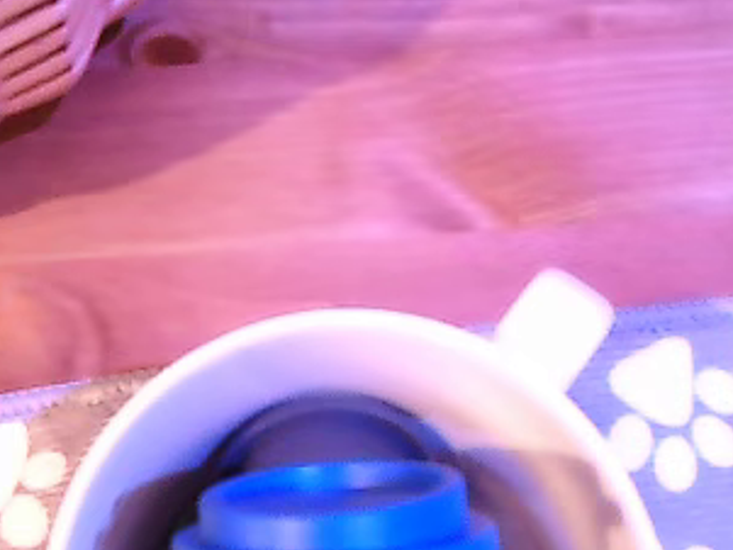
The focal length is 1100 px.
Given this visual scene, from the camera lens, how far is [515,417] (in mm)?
158

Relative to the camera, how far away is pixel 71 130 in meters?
0.251

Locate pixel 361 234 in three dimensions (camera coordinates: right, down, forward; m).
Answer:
(-0.001, -0.009, 0.249)

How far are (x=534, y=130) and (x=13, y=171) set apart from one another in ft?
0.392

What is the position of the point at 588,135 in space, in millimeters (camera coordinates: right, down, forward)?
(51, -32, 265)

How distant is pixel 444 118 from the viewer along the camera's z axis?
263mm

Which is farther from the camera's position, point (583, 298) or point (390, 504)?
point (583, 298)

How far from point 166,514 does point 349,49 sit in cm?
13.8

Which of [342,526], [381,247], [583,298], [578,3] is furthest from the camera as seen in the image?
[578,3]

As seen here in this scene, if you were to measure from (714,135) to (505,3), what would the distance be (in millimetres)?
58

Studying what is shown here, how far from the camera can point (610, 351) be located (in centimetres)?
24.2

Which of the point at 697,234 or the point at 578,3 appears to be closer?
the point at 697,234

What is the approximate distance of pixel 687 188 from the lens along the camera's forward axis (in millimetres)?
262

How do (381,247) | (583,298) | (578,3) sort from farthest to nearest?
(578,3), (381,247), (583,298)

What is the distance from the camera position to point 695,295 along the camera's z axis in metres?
0.251

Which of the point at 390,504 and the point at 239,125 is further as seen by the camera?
the point at 239,125

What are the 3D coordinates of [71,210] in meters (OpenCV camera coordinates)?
(-0.066, -0.014, 0.244)

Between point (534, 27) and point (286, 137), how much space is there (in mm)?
67

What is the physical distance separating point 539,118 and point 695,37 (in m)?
0.045

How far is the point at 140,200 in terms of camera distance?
0.247m

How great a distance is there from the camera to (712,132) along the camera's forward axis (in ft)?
0.881

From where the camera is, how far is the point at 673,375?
24.1cm
